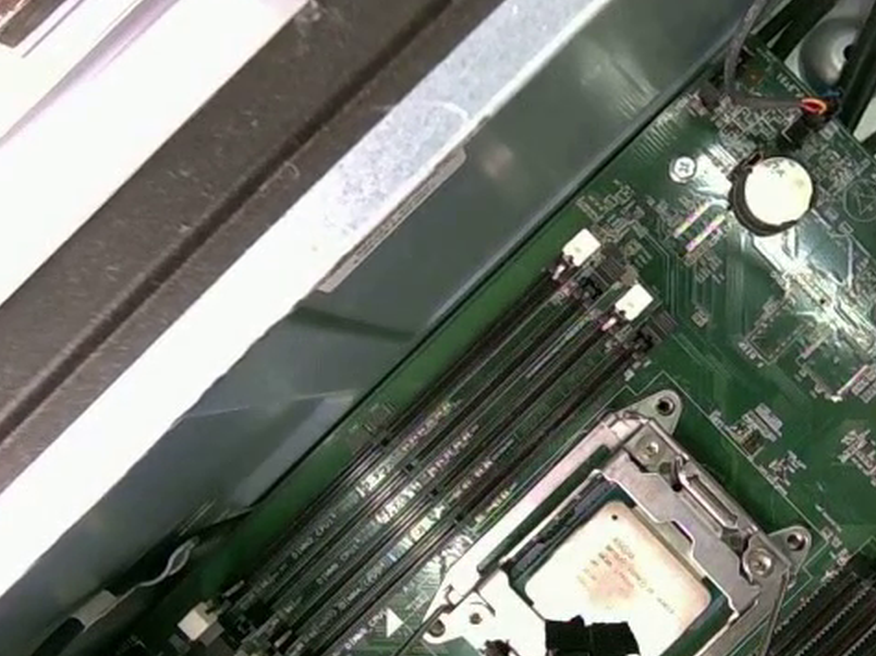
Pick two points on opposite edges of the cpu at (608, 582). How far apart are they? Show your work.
Physical size ≈ 4.3 cm
Endpoints: (566, 540), (672, 646)
Size in pixels = √((672 − 566)² + (646 − 540)²) = 150 px
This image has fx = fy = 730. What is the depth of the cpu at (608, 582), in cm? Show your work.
Depth = focal length × physical size / size in pixels = 730 × 4.3 / 150 = 20.9 cm
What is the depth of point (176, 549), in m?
0.191
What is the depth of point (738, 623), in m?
0.213
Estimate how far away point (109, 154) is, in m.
0.235
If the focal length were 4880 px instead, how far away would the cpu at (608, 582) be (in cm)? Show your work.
Depth = focal length × physical size / size in pixels = 4880 × 4.3 / 150 = 139.9 cm
